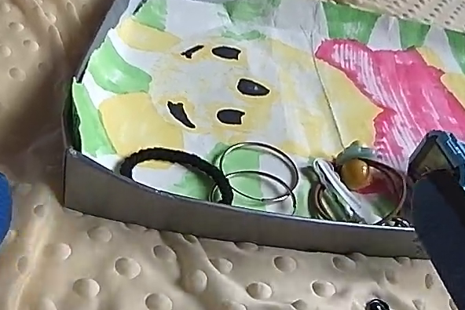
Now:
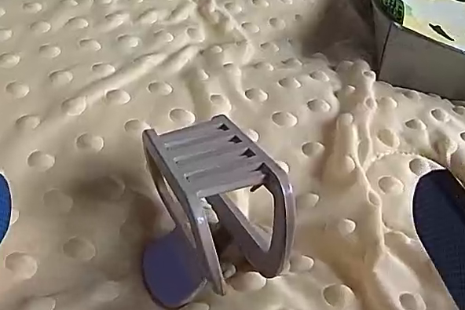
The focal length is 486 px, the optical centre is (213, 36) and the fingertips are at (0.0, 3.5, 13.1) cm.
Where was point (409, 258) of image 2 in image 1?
out of view
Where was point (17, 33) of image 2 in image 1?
out of view
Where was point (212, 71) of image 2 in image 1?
out of view
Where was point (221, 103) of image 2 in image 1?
out of view
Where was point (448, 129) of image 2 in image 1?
[128, 293]
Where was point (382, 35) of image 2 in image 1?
[63, 156]
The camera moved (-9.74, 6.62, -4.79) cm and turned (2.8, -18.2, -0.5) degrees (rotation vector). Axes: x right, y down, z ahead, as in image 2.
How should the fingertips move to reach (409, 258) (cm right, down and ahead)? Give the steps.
In image 1: out of view, so can't triangulate
Depth ≈ 14.8 cm
Right of the camera ≈ 6.9 cm
Down from the camera ≈ 7.8 cm
Offset = (right, down, depth) − fingertips = (6.9, 7.8, 14.8) − (0.0, 3.5, 13.1) = (6.9, 4.3, 1.7) cm
Between the fingers? no
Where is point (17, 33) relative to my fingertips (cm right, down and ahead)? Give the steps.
In image 1: out of view, so can't triangulate
Depth ≈ 24.9 cm
Right of the camera ≈ -10.6 cm
Down from the camera ≈ -0.2 cm
Offset = (right, down, depth) − fingertips = (-10.6, -0.2, 24.9) − (0.0, 3.5, 13.1) = (-10.6, -3.7, 11.8) cm
Between the fingers? no
